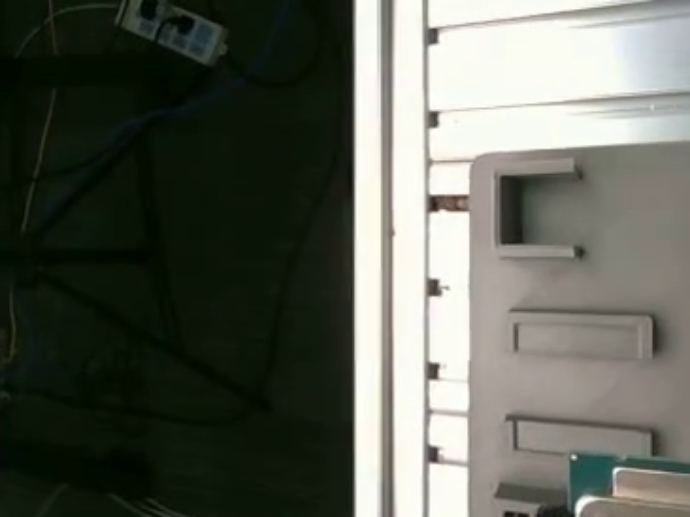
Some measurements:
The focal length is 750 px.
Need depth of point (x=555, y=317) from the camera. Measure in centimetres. around 31.0 centimeters
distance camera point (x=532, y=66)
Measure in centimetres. around 32.1 centimeters
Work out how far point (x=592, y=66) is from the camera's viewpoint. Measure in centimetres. around 31.5 centimeters
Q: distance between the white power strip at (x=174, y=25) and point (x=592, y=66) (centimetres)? around 102.1 centimeters
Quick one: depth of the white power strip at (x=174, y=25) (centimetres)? around 121.1 centimeters
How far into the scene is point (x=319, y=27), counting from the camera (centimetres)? around 114.5 centimeters
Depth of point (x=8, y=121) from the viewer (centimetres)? around 131.5 centimeters
